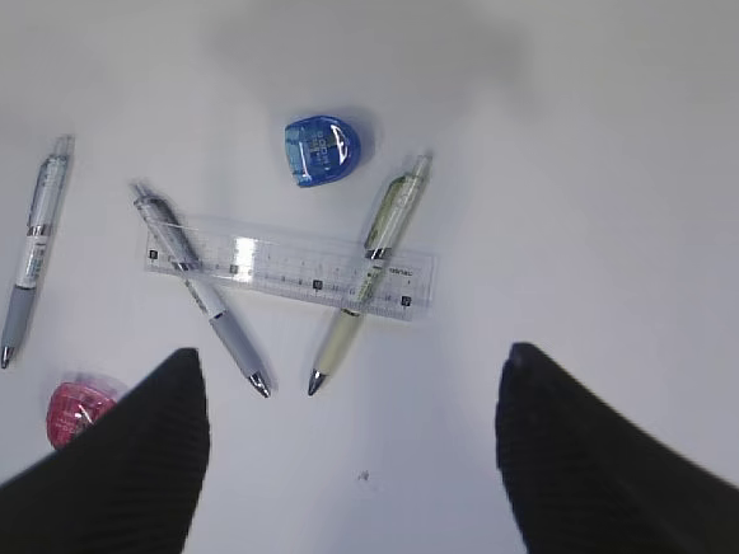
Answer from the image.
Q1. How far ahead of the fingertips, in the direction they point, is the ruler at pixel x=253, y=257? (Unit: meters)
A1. Close to 0.229 m.

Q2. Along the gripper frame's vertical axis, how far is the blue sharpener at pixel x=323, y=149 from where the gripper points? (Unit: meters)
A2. Go 0.025 m down.

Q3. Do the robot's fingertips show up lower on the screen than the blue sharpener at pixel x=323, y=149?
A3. Yep.

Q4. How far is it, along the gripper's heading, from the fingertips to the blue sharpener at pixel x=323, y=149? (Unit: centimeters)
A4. Looks like 22.7 cm.

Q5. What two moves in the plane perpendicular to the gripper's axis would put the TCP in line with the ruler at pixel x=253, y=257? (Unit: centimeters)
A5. Move the gripper 5.1 cm to the left and 9.1 cm down.

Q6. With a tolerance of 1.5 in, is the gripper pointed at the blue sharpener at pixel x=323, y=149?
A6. yep

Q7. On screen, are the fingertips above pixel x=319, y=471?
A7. Yep.

